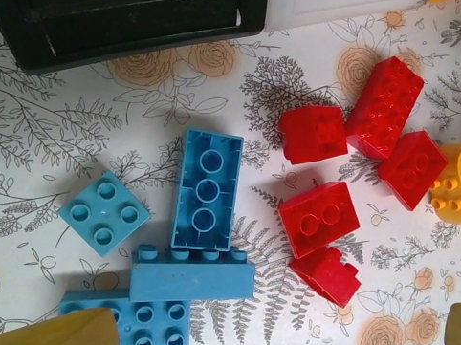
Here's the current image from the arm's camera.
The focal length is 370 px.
Q: From the camera's view, which side of the blue bricks at (204, 190) should I push, left or right, to slide it toward the red bricks at (320, 216)?
A: left
Q: In a mirror-image copy of this photo, is the red bricks at (320, 216) to the left or right of the blue bricks at (204, 190)?
A: left
